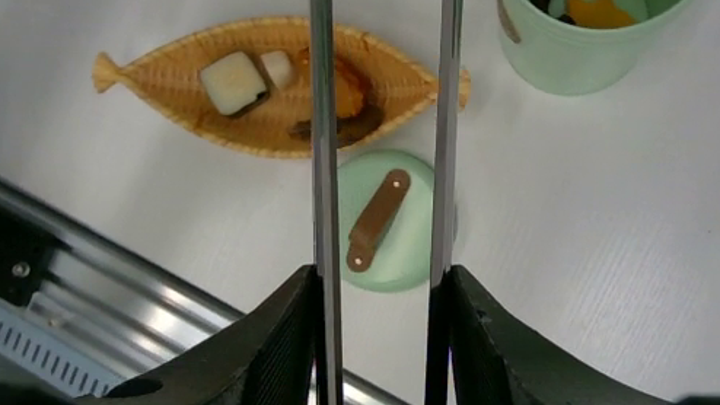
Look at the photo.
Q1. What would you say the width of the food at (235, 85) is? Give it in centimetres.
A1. 4.1 centimeters.

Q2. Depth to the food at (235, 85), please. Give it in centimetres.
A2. 43.5 centimeters.

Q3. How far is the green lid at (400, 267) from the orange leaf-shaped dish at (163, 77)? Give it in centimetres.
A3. 23.8 centimeters.

